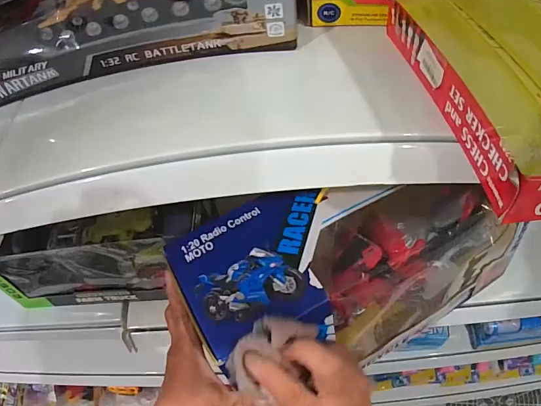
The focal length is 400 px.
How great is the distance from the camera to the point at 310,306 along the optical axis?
30.1 centimetres

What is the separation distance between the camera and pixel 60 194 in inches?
10.75

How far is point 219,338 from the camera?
29.4 centimetres

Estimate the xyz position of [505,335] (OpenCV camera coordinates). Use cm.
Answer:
(49.8, 24.8, 70.8)

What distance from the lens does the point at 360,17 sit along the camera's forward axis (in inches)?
13.50

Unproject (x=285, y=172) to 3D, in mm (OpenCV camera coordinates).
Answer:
(10, -20, 261)

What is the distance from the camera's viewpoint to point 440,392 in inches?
41.05

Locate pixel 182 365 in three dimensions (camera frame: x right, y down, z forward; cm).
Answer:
(-8.2, 14.8, 34.4)

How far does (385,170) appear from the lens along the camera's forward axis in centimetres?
25.9

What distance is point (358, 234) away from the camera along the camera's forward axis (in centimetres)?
38.5

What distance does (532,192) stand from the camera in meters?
0.186

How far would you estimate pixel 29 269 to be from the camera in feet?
1.802

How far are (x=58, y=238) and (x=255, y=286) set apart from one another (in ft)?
1.204
